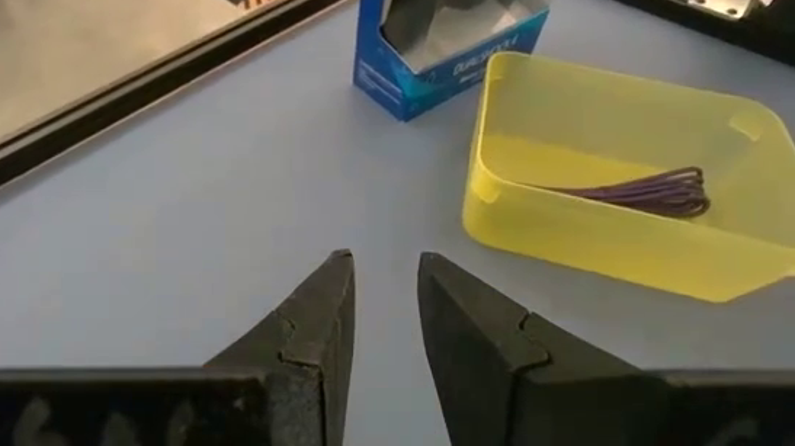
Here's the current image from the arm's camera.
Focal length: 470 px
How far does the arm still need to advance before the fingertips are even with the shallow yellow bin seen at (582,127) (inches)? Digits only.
11.2

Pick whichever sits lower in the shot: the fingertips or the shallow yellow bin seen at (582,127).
the fingertips

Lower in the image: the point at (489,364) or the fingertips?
the point at (489,364)

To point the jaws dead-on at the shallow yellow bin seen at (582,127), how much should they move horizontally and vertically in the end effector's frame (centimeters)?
18.3 to the right / 2.8 down

